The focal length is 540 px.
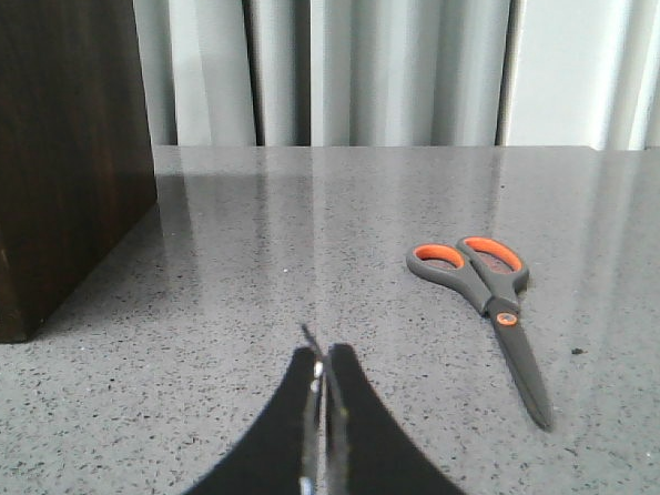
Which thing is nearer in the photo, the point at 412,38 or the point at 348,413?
the point at 348,413

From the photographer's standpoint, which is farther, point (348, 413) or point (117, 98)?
point (117, 98)

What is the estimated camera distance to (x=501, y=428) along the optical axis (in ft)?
0.796

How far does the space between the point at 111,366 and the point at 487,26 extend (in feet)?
2.016

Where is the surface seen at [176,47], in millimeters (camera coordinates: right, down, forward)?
(-199, -260, 703)

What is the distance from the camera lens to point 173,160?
67.5 centimetres

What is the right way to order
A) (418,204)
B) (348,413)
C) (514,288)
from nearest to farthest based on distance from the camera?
(348,413)
(514,288)
(418,204)

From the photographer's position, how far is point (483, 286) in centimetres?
34.4

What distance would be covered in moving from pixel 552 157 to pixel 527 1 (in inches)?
7.55

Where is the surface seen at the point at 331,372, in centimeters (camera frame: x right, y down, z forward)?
(0.0, 2.2, 9.7)

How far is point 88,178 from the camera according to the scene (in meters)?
0.372

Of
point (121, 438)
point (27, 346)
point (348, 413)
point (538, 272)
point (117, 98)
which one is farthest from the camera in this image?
point (117, 98)

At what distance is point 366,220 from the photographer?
0.485 m

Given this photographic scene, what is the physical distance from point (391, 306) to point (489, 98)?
1.598ft

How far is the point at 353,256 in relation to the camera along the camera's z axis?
41.1 cm

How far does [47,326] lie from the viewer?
12.44 inches

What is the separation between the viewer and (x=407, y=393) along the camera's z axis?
0.868 feet

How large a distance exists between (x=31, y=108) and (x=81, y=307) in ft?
0.396

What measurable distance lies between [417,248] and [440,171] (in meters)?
0.251

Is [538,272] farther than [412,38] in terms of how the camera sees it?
No

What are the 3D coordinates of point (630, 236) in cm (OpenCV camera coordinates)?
(24.2, -0.9, 44.9)

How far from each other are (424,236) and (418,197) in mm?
105

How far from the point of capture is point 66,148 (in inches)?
13.33
